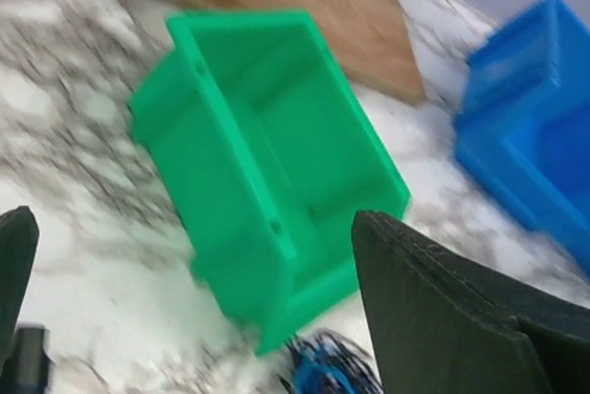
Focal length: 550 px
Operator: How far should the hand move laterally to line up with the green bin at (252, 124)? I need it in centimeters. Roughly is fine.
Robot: 3 centimeters right.
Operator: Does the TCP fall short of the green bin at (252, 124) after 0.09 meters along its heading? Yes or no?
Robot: Yes.
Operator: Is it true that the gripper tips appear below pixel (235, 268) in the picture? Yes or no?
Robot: No.
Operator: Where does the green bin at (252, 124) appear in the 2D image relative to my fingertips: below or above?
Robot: Above.
